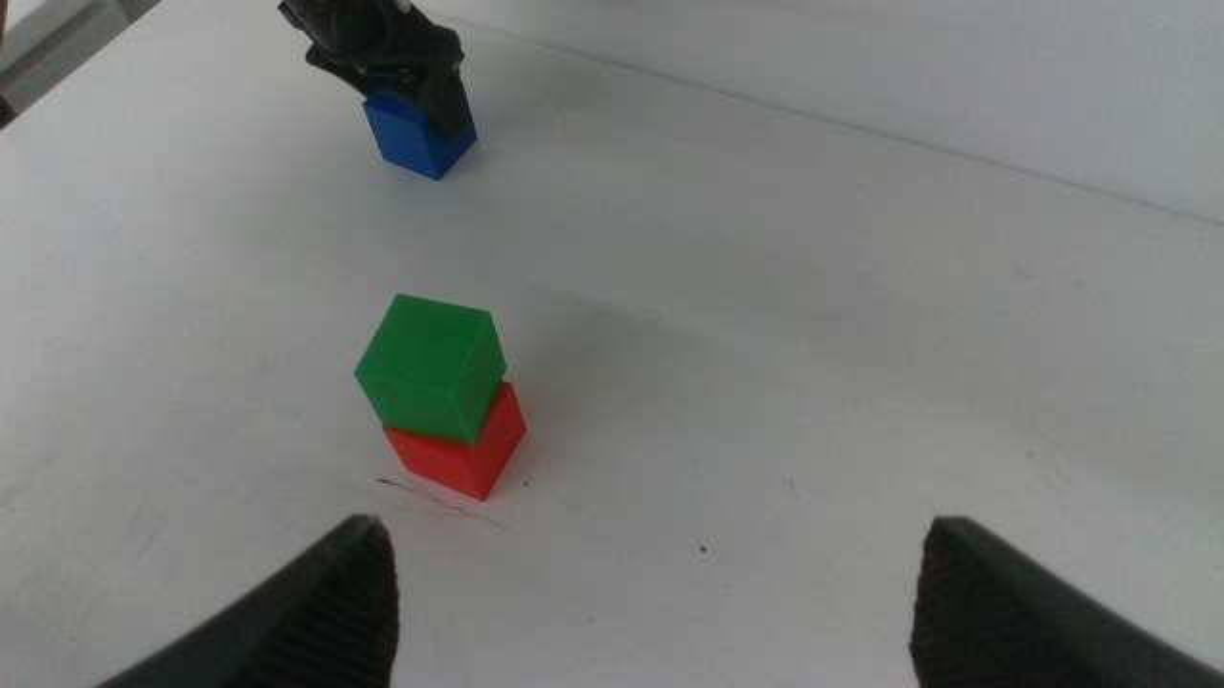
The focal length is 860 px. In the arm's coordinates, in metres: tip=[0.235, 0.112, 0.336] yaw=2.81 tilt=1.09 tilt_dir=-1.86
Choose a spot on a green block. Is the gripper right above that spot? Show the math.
Green block: pixel (431, 365)
Where the gripper would land: below the picture
Offset right in the picture ~ -0.107 m
Offset up in the picture ~ 0.210 m
Picture right, in the arm's axes = (cos(yaw), sin(yaw)) = (cos(2.81), sin(2.81)) = (-0.946, 0.326)
Picture up, in the arm's axes = (-sin(yaw), cos(yaw)) = (-0.326, -0.946)
Move = offset right * picture right + offset up * picture up = -0.107 * (-0.946, 0.326) + 0.210 * (-0.326, -0.946) = (0.033, -0.234) m
Target = tip + move = (0.235, 0.112) + (0.033, -0.234) = (0.268, -0.122) m
Distance to move = sqrt(0.033**2 + (-0.234)**2) = 0.236 m
Lined up (within 0.02 m)? 0.236 >= 0.02, so no
